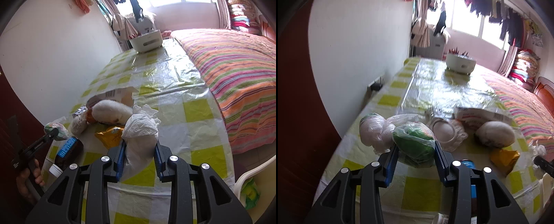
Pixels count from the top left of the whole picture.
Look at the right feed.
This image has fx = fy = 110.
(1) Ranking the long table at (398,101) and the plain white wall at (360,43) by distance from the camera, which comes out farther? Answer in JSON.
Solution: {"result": "plain white wall"}
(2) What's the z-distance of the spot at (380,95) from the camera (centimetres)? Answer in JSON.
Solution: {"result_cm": 31.2}
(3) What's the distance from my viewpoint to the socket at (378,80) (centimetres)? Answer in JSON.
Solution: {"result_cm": 68.8}
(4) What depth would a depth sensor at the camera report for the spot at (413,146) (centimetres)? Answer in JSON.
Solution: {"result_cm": 9.9}
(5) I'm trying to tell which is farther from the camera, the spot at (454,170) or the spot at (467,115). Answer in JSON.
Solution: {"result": "spot at (467,115)"}
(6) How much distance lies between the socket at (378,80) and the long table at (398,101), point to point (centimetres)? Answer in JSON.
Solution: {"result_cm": 49.6}
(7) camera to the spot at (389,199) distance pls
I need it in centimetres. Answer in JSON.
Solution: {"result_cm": 11.5}
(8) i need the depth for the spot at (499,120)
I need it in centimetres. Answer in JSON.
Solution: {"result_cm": 18.9}
